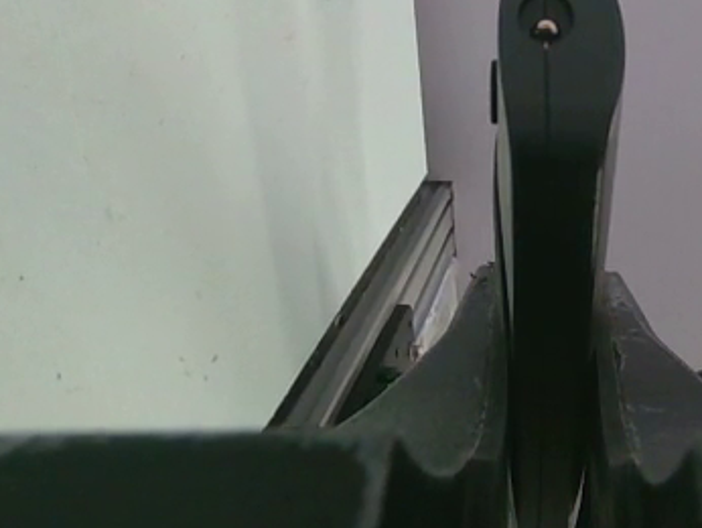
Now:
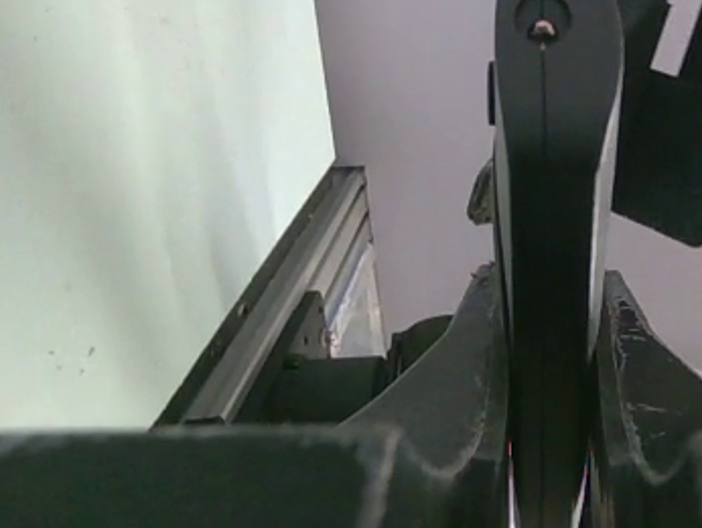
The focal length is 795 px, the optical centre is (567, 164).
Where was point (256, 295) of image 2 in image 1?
[351, 307]
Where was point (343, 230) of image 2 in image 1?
[431, 244]
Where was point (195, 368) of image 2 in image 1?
[297, 377]
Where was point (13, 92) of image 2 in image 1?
[162, 108]
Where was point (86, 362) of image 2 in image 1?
[209, 370]
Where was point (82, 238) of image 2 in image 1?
[211, 249]
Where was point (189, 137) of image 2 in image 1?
[304, 151]
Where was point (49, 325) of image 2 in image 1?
[181, 333]
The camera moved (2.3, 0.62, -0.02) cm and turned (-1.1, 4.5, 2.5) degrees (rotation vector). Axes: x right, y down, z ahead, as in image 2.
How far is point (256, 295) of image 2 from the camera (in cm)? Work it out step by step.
Same point in image 1: (351, 307)
Lens distortion: small
With the camera's turn undone = (351, 307) rotated by (1.1, -4.5, -2.5) degrees = (290, 305)
Disparity in x = 290 - 256 = 34 px
Pixels from centre = 290 - 567 = -277 px
Depth = (focal length × move right - pixels from centre × move ahead) / disparity = (795 × 2.3 - (-277) × (-0.02)) / 34 = (1828.5 - 5.54) / 34 = 1822.96 / 34 = 53.6 cm
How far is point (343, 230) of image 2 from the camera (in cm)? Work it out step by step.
Same point in image 1: (431, 244)
Lens distortion: small
With the camera's turn undone = (431, 244) rotated by (1.1, -4.5, -2.5) degrees = (369, 237)
Disparity in x = 369 - 343 = 26 px
Pixels from centre = 369 - 567 = -198 px
Depth = (focal length × move right - pixels from centre × move ahead) / disparity = (795 × 2.3 - (-198) × (-0.02)) / 26 = (1828.5 - 3.96) / 26 = 1824.54 / 26 = 70.2 cm
